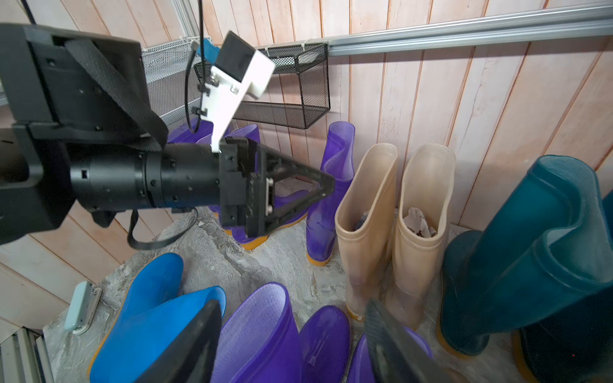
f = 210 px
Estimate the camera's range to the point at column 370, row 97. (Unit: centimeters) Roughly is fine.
That's 51 cm.
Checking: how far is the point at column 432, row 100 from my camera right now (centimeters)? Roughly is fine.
Its depth is about 44 cm.
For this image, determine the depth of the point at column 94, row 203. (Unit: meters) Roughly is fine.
Close to 0.16 m.
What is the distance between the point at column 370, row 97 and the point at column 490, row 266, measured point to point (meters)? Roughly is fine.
roughly 0.39 m
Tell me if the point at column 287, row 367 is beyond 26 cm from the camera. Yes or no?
No
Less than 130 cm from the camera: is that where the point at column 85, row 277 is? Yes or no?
Yes
